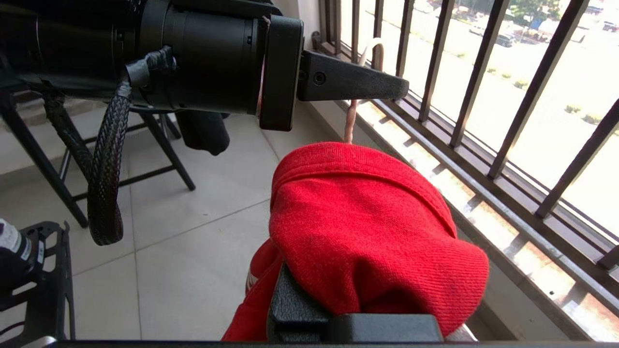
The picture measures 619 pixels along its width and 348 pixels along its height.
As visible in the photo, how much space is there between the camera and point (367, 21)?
3.560ft

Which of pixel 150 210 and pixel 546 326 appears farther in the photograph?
pixel 150 210

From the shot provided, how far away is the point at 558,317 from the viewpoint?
579mm

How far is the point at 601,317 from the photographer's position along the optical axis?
0.558 m

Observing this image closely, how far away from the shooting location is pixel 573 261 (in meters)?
0.603

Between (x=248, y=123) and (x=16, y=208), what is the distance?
1045 mm

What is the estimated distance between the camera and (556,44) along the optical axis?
1.706ft

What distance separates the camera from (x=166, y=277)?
1.009 m

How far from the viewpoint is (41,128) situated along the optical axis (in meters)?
1.309

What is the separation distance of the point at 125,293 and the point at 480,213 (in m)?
1.056

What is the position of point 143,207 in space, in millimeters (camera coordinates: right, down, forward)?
(-661, 130, 1235)

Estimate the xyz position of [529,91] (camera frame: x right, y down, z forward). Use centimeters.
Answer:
(41.1, -15.6, 58.4)

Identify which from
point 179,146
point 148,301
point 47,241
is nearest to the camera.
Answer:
point 47,241

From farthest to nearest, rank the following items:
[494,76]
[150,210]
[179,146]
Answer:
[179,146] → [150,210] → [494,76]

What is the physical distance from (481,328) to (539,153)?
19.20 inches

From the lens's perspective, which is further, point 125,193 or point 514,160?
point 125,193

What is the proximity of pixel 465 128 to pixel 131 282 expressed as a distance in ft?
3.646

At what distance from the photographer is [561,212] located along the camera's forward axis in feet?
2.110

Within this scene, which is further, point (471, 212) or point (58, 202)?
point (58, 202)

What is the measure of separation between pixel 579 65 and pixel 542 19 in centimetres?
10.6

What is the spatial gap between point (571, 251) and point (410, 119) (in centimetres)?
50.3

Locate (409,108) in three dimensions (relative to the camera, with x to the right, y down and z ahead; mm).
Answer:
(299, -198, 946)

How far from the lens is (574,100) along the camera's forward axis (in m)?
0.568
